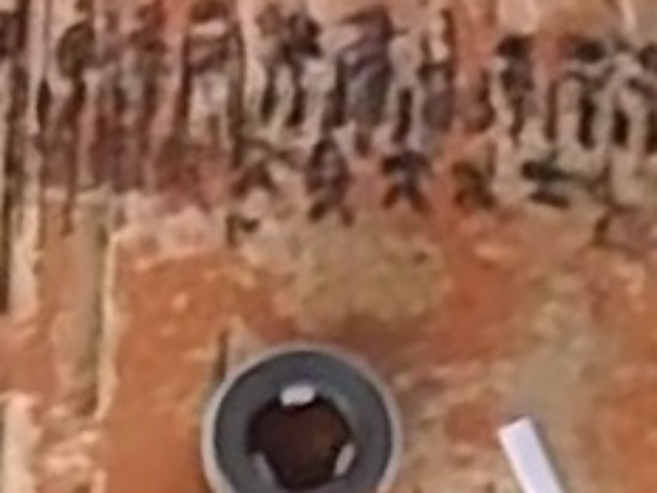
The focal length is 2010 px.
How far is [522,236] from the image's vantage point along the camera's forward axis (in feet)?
1.79

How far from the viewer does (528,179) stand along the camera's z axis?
0.55 metres

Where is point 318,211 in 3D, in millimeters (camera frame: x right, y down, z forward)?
(-3, -10, 548)

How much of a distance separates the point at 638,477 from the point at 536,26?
0.13 meters

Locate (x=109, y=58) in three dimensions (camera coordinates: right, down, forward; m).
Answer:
(-0.060, -0.052, 0.555)

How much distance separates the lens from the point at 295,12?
0.56 m

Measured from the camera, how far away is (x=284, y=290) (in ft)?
1.78

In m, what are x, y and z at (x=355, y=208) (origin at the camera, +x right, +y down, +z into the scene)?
(0.007, -0.010, 0.548)

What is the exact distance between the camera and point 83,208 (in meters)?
0.55

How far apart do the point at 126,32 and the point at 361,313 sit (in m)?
0.10

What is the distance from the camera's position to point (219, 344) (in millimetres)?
540

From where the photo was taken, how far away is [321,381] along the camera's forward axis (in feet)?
1.68

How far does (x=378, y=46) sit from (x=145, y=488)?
5.34 inches

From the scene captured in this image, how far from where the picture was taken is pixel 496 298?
1.781 ft

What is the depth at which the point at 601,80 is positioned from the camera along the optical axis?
1.818 feet
